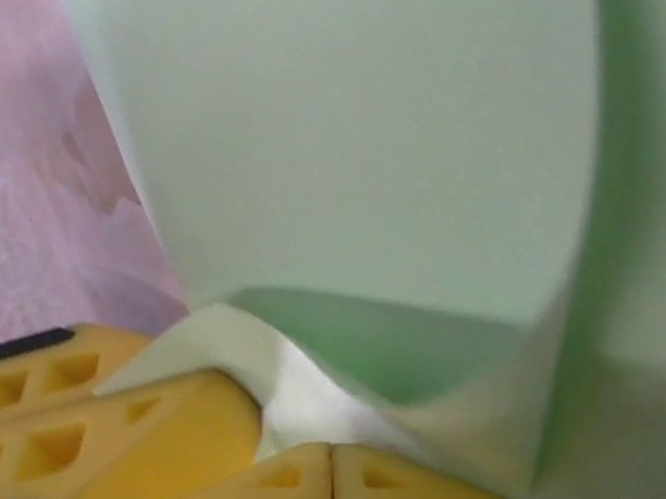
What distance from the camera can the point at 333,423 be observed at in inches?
3.69

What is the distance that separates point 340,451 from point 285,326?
0.84 inches

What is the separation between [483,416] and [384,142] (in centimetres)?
3.0

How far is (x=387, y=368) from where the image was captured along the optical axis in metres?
0.084

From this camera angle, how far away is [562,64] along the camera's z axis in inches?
2.00

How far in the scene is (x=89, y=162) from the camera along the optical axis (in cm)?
14.7

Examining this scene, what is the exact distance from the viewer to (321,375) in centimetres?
9.1

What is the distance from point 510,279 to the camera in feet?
0.207

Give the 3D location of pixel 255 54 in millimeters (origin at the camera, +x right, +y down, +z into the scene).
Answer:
(-9, -24, 81)

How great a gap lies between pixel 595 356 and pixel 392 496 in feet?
0.097

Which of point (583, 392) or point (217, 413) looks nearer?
point (583, 392)

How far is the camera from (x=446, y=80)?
0.060 m

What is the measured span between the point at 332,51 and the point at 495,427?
43 millimetres

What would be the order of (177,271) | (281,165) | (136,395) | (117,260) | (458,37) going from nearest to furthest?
1. (458,37)
2. (281,165)
3. (136,395)
4. (177,271)
5. (117,260)

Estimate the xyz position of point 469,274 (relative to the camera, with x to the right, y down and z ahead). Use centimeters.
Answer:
(1.3, 0.2, 6.7)

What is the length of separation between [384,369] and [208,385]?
3.5cm

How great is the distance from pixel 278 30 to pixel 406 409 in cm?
4.7

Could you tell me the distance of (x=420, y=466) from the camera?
3.30 inches

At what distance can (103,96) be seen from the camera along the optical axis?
12.5 cm

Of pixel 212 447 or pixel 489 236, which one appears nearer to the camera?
pixel 489 236

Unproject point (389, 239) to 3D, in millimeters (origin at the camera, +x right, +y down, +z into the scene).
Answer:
(6, -1, 75)

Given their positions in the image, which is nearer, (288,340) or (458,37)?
(458,37)

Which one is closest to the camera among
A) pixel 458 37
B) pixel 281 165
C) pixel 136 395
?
pixel 458 37
